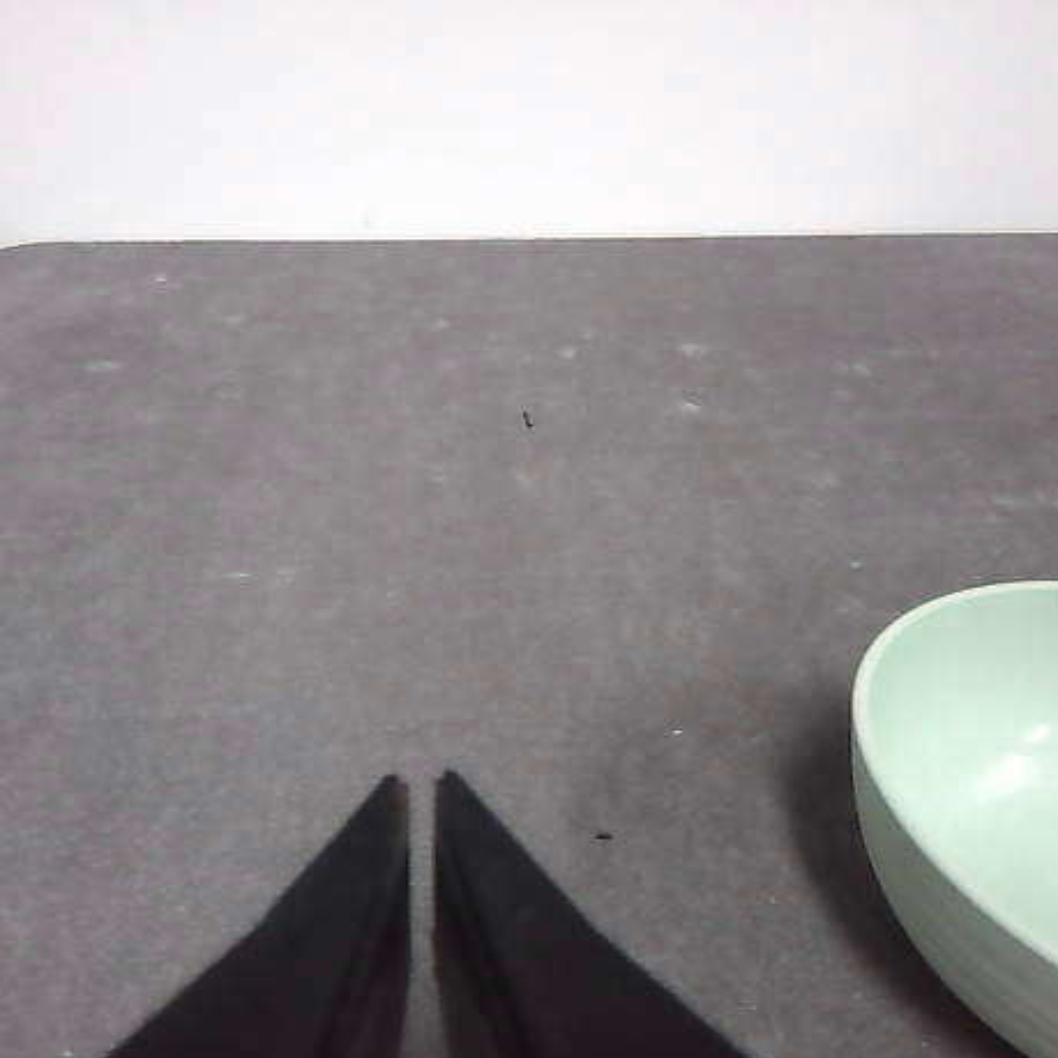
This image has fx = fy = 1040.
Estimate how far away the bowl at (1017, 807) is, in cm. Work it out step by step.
Actual size ≈ 10.8 cm
Edges: (995, 584), (995, 1033)
Size in the image = 1033 − 584 = 449 px
Distance = focal length × actual size ÷ size in the image = 1040 × 10.8 ÷ 449 = 25.0 cm
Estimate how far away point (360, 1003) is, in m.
0.083
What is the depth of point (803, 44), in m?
0.650
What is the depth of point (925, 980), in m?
0.239
